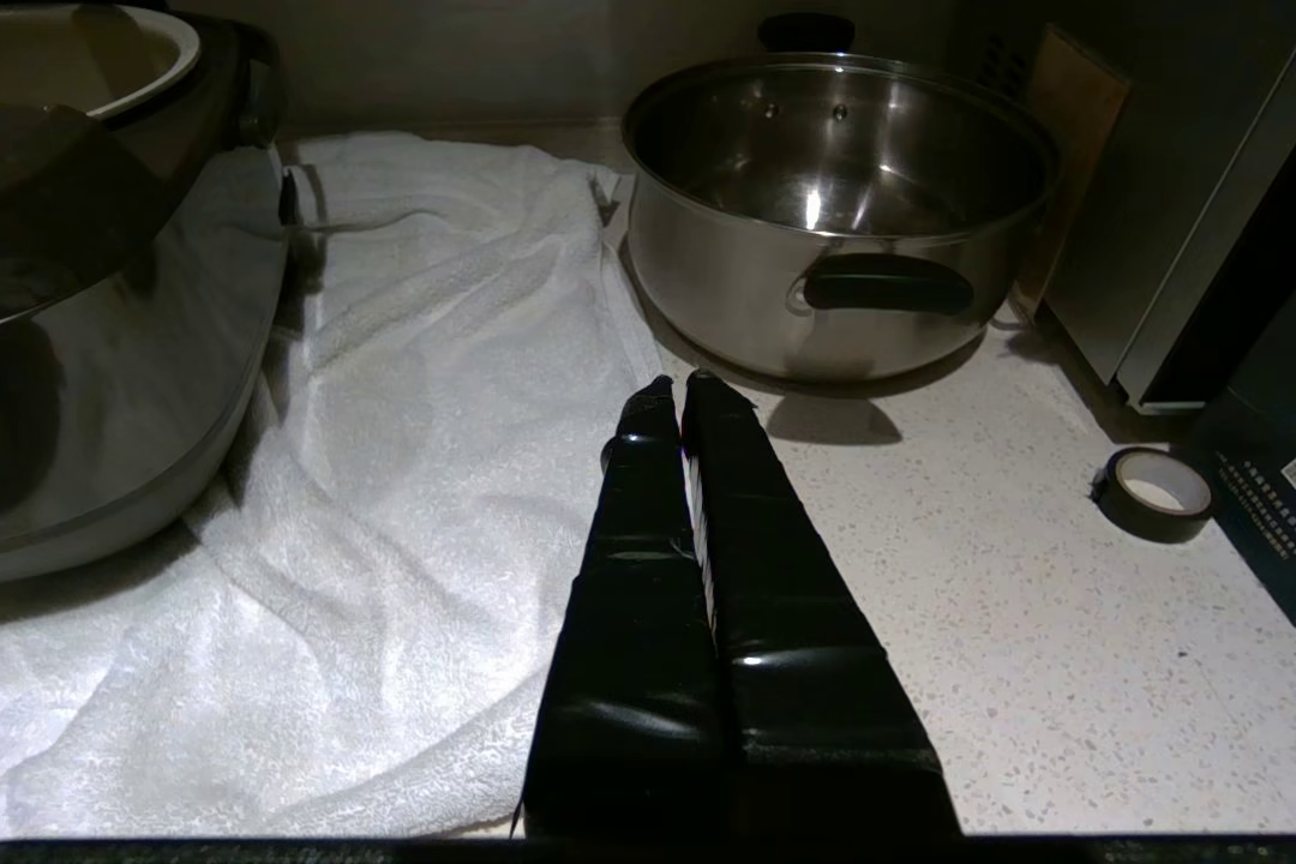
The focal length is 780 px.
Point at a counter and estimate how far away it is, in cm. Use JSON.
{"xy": [1056, 625], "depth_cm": 35.4}
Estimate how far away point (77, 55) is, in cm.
44.2
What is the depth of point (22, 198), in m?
0.242
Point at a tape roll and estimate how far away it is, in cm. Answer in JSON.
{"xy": [1153, 492], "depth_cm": 39.6}
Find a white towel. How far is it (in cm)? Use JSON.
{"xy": [420, 396], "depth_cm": 43.9}
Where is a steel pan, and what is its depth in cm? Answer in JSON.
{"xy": [840, 204], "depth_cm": 54.1}
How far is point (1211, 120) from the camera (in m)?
0.355
